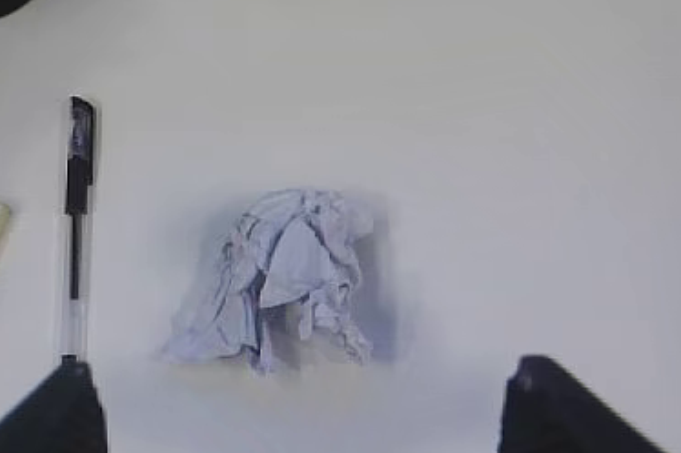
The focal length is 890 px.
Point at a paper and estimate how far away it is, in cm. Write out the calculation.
Location: (286, 255)
Edge pixels: (267, 372), (269, 193)
Size in the image = √((269 - 267)² + (372 - 193)²) = 179 px
True size ≈ 8.1 cm
Distance from the camera = focal length × true size / size in the image = 890 × 8.1 / 179 = 40.3 cm
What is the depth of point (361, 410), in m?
0.396
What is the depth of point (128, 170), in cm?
46.4
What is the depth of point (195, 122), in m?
0.470
